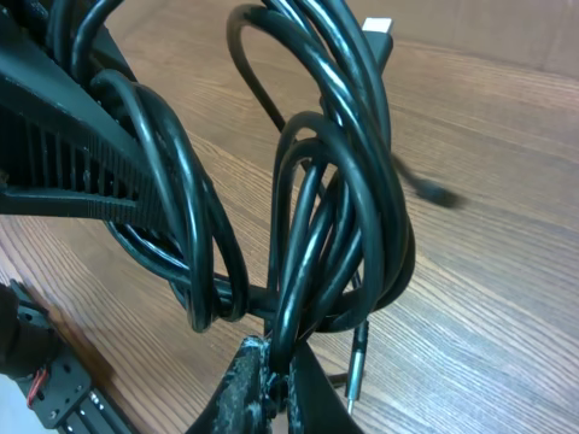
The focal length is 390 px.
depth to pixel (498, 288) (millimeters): 444
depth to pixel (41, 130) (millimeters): 112
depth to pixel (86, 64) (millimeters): 111
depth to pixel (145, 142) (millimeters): 105
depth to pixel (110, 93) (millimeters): 109
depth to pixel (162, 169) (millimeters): 105
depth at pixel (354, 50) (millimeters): 98
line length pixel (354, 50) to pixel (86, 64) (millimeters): 76
